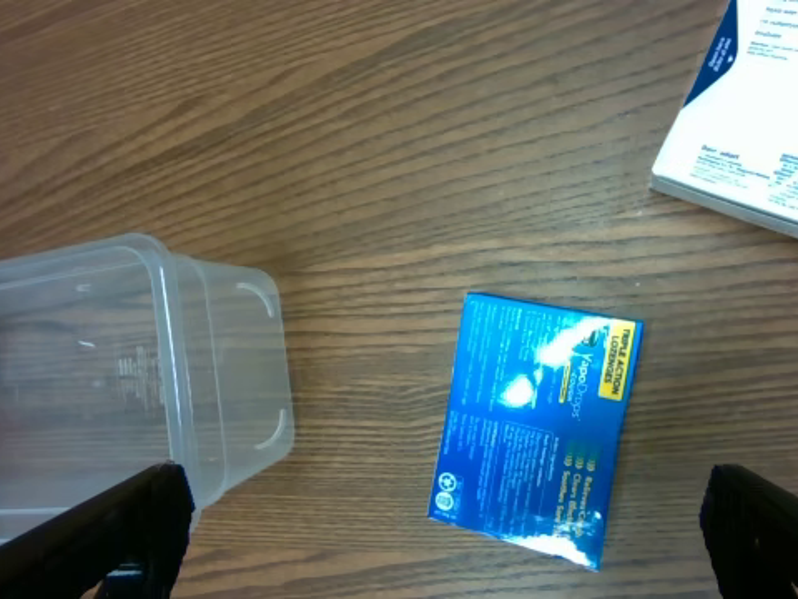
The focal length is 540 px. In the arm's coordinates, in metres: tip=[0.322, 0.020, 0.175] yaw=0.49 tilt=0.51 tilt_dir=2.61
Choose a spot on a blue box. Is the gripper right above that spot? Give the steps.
Blue box: at (546, 358)
Where the gripper would land: (538, 375)
Offset right in the picture ≈ 0.004 m
Offset up in the picture ≈ 0.007 m
Picture right, in the arm's axes = (cos(yaw), sin(yaw)) = (cos(0.49), sin(0.49)) = (0.882, 0.471)
Picture up, in the arm's axes = (-sin(yaw), cos(yaw)) = (-0.471, 0.882)
Move = offset right × picture right + offset up × picture up = 0.004 × (0.882, 0.471) + 0.007 × (-0.471, 0.882) = (0.000, 0.008) m
New position = tip + move = (0.322, 0.020) + (0.000, 0.008) = (0.322, 0.028) m
Length of the move = √(0.000² + 0.008²) = 0.008 m
Lined up (within 0.02 m)? 0.008 < 0.02, so yes
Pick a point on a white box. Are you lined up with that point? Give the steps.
White box: at (782, 150)
Where the gripper would land: (538, 375)
Offset right in the picture ≈ 0.095 m
Offset up in the picture ≈ 0.092 m
Picture right, in the arm's axes = (cos(yaw), sin(yaw)) = (cos(0.49), sin(0.49)) = (0.882, 0.471)
Picture up, in the arm's axes = (-sin(yaw), cos(yaw)) = (-0.471, 0.882)
Move = offset right × picture right + offset up × picture up = 0.095 × (0.882, 0.471) + 0.092 × (-0.471, 0.882) = (0.040, 0.126) m
New position = tip + move = (0.322, 0.020) + (0.040, 0.126) = (0.362, 0.146) m
Length of the move = √(0.040² + 0.126²) = 0.132 m
Lined up (within 0.02 m)? 0.132 ≥ 0.02, so no
